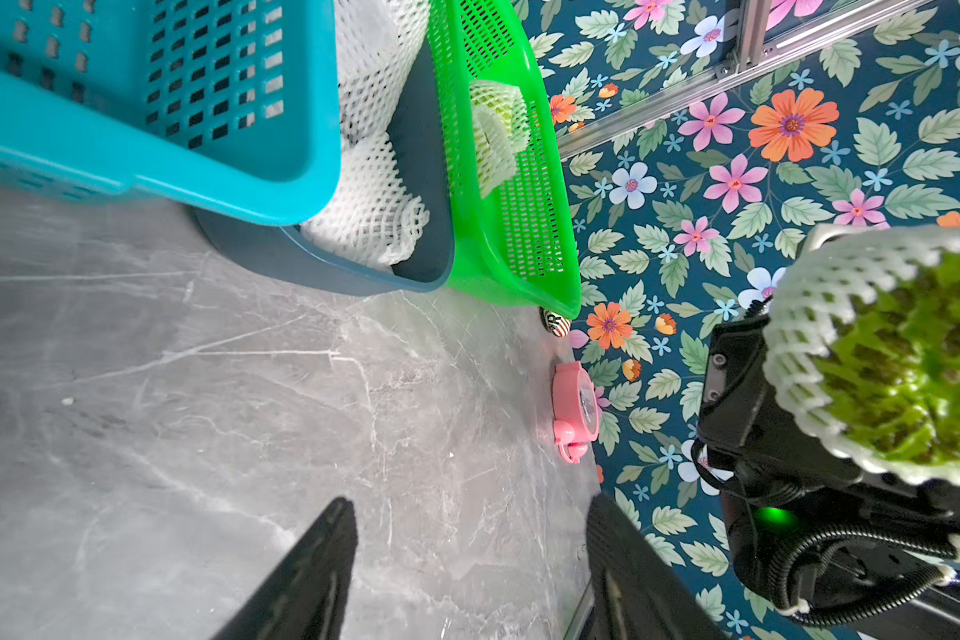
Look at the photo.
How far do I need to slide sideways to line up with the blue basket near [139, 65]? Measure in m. 0.161 left
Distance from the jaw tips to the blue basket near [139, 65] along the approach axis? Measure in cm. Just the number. 14.9
